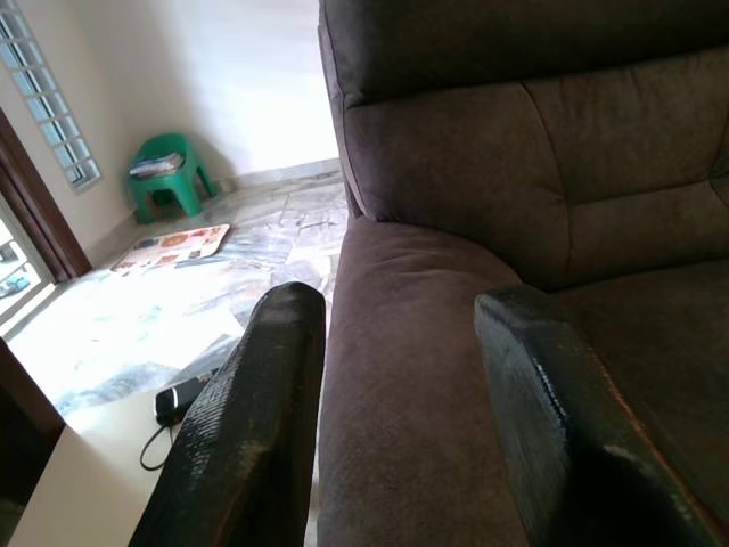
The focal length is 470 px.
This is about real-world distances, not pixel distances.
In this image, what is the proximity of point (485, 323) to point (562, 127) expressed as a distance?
25.81 inches

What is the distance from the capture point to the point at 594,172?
66.4cm

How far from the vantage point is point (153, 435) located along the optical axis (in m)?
0.711

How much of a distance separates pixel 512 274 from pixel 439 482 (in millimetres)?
406

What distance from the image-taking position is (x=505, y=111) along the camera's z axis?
2.152ft

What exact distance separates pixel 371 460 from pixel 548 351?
29.2 cm

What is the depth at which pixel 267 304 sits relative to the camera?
8.7 centimetres

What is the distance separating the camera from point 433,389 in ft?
1.225

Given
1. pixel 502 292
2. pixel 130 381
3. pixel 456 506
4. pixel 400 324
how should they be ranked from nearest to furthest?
pixel 502 292
pixel 456 506
pixel 400 324
pixel 130 381

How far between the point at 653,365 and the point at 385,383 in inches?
13.22

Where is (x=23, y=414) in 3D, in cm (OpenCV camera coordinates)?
(-56.7, 24.1, 74.5)

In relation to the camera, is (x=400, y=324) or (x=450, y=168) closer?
(x=400, y=324)

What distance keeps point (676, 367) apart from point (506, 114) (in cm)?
39.3

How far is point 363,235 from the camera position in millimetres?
701

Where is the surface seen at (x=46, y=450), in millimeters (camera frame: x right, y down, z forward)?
(-559, 317, 786)

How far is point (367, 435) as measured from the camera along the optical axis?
0.350 metres

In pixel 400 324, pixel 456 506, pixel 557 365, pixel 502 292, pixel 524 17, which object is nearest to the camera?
pixel 557 365

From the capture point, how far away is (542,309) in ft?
0.268

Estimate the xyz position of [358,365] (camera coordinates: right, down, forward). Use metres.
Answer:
(-0.009, 0.091, 0.431)

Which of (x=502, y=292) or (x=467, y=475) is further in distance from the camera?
(x=467, y=475)

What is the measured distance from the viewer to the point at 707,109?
66.8 centimetres

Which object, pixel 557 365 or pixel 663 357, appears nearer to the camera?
pixel 557 365

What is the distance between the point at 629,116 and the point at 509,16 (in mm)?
228
